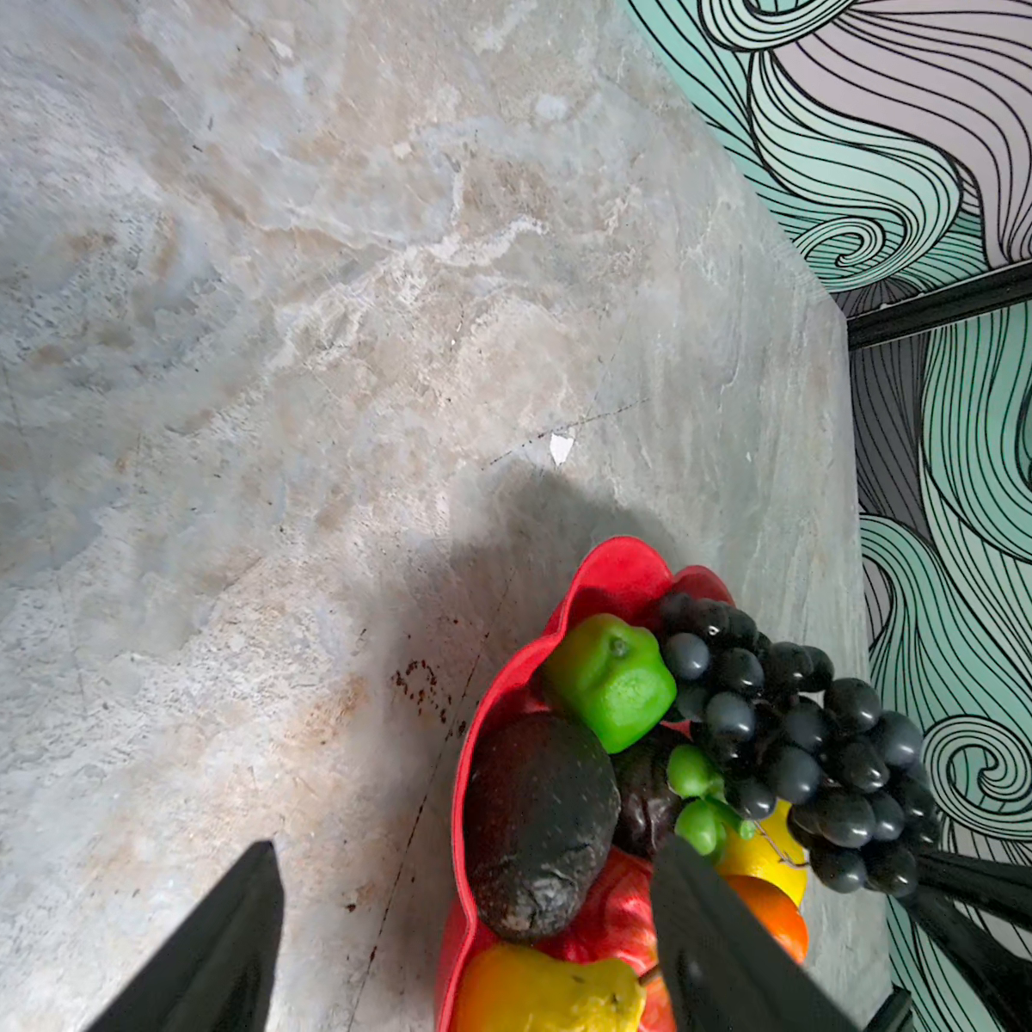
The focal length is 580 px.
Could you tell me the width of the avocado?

I'd say 4.9 cm.

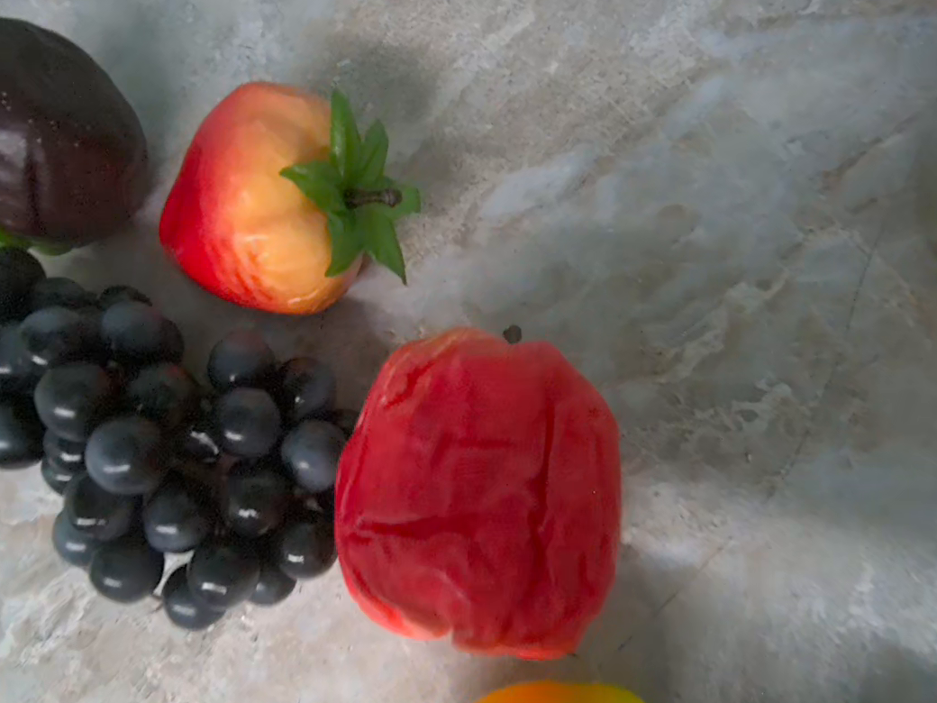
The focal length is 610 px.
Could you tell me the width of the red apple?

I'd say 6.2 cm.

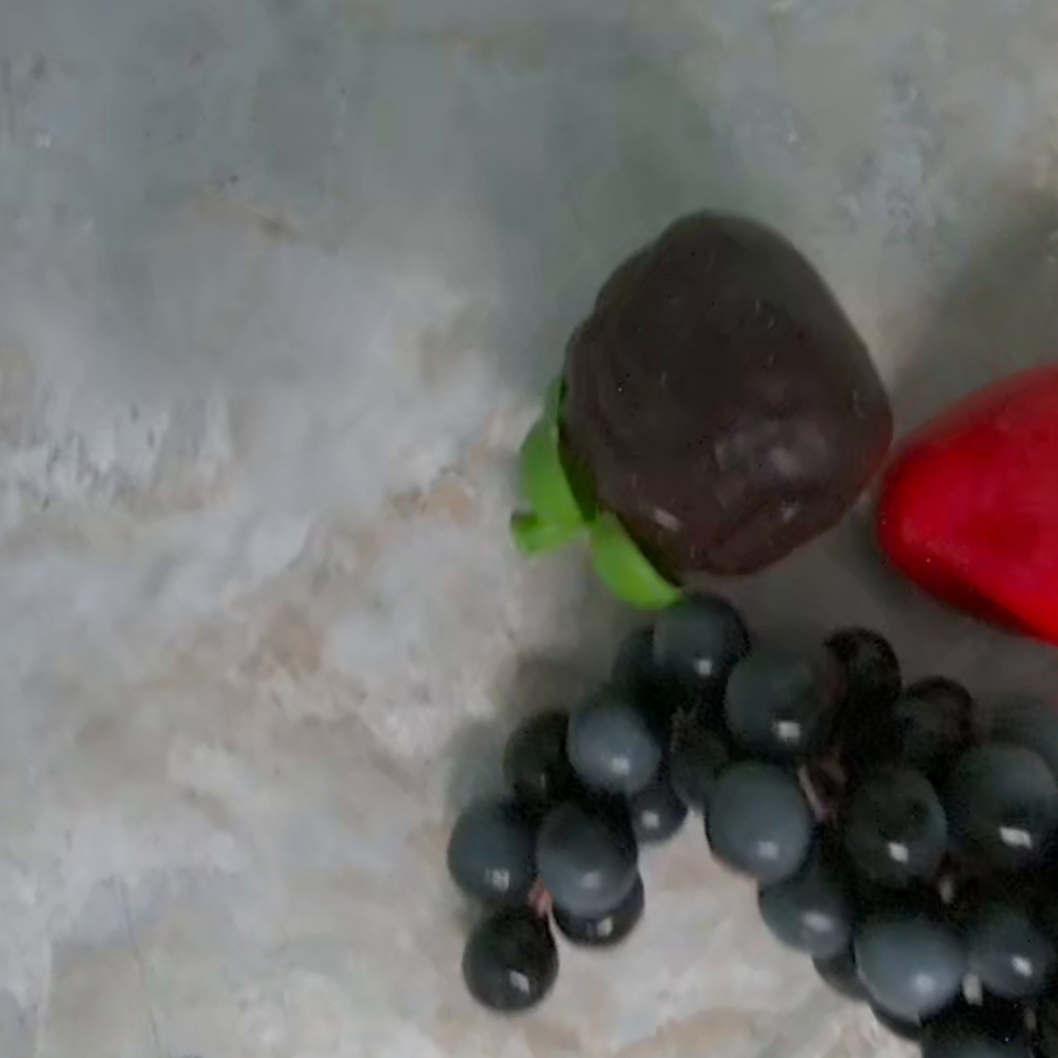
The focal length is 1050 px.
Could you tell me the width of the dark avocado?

I'd say 5.4 cm.

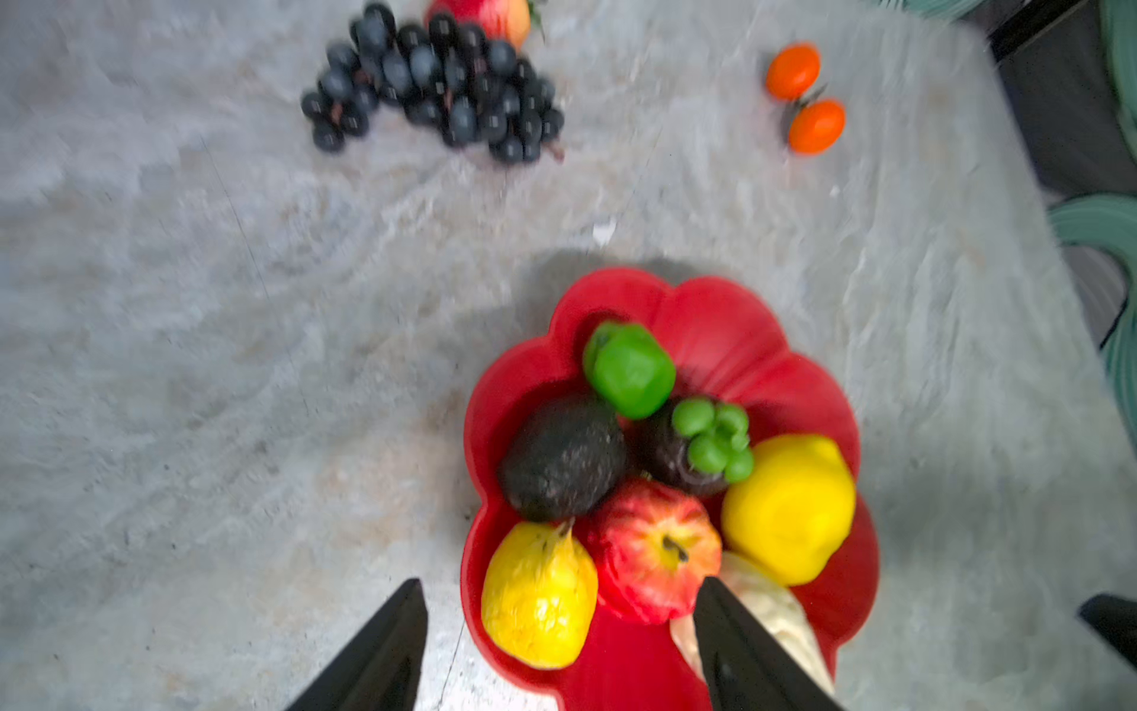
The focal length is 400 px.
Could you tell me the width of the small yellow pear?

I'd say 4.9 cm.

